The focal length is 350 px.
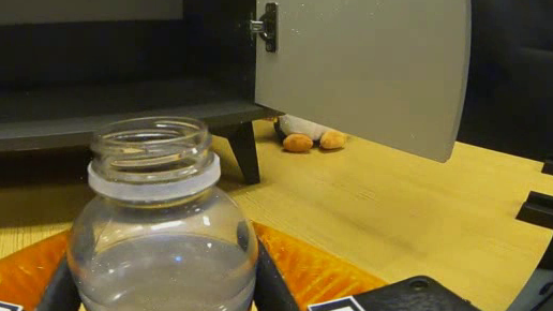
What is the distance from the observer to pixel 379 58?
0.878 feet

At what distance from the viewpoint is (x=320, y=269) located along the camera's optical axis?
0.122 m

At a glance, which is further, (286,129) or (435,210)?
(286,129)

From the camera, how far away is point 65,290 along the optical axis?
95mm

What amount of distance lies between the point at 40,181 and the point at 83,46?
10.24 inches

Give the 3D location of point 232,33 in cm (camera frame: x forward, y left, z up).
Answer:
(41.8, 5.4, 18.1)

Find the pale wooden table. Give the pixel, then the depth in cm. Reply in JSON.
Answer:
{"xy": [427, 212], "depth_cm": 43.8}

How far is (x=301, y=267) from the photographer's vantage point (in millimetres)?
124

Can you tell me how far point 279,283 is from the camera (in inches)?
4.49

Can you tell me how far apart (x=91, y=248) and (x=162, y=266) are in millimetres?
24

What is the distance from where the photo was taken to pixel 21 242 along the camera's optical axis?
0.272 meters

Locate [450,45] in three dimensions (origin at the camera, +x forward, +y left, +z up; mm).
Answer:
(216, -134, 77)

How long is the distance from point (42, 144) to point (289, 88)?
26.1cm

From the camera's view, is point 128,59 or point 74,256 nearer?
point 74,256

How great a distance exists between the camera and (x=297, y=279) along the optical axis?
0.381 feet

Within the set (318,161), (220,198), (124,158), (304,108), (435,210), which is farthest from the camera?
(318,161)

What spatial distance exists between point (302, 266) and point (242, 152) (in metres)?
0.328

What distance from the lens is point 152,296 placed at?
95 millimetres
